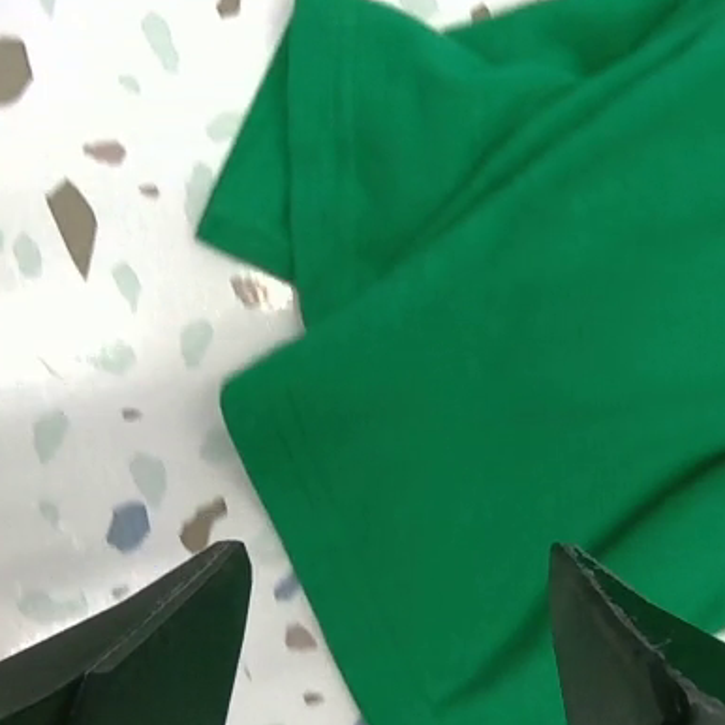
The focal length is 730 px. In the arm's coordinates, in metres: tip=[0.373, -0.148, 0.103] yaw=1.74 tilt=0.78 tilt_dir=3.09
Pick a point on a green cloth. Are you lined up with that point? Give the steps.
Green cloth: at (652, 260)
Spot straight below the gripper: (351, 489)
Error right in the picture ≈ 0.096 m
Error up in the picture ≈ 0.074 m
Picture right, in the arm's axes = (cos(yaw), sin(yaw)) = (cos(1.74), sin(1.74)) = (-0.168, 0.986)
Picture up, in the arm's axes = (-sin(yaw), cos(yaw)) = (-0.986, -0.168)
Move = error right · picture right + error up · picture up = 0.096 · (-0.168, 0.986) + 0.074 · (-0.986, -0.168) = (-0.089, 0.082) m
New position = tip + move = (0.373, -0.148) + (-0.089, 0.082) = (0.284, -0.066) m
Distance to move = √((-0.089)² + 0.082²) = 0.121 m
Lined up (within 0.02 m)? 0.121 ≥ 0.02, so no
